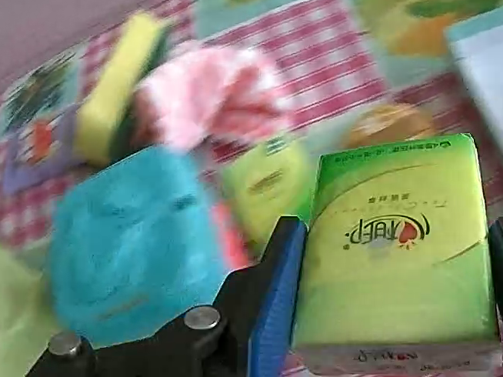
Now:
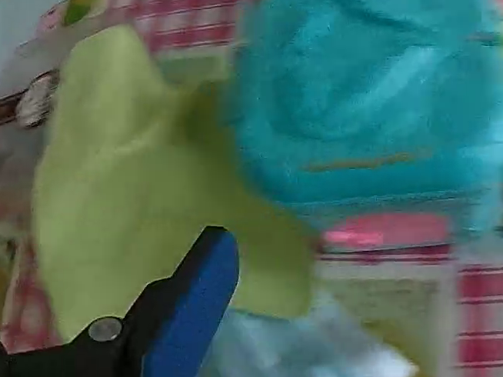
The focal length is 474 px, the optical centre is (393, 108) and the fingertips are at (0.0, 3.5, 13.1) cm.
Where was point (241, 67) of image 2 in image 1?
[51, 259]
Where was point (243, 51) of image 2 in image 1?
[51, 246]
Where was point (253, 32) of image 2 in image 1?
[55, 230]
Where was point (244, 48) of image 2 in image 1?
[51, 244]
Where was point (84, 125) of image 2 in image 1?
out of view
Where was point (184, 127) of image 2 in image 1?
[46, 303]
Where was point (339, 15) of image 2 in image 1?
[89, 212]
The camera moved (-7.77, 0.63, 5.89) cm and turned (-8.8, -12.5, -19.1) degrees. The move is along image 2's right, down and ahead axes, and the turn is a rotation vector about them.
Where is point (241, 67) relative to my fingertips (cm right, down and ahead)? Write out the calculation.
Match in image 1: (51, 259)
Lens distortion: too large to triangulate
Depth ~ 13.7 cm
Right of the camera ~ -4.6 cm
Down from the camera ~ -1.2 cm
Offset = (right, down, depth) - fingertips = (-4.6, -1.2, 13.7) - (0.0, 3.5, 13.1) = (-4.6, -4.7, 0.6) cm
Between the fingers? no
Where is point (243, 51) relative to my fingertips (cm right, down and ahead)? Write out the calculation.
Match in image 1: (51, 246)
Lens distortion: too large to triangulate
Depth ~ 14.1 cm
Right of the camera ~ -4.6 cm
Down from the camera ~ -1.8 cm
Offset = (right, down, depth) - fingertips = (-4.6, -1.8, 14.1) - (0.0, 3.5, 13.1) = (-4.6, -5.3, 1.0) cm
Between the fingers? no
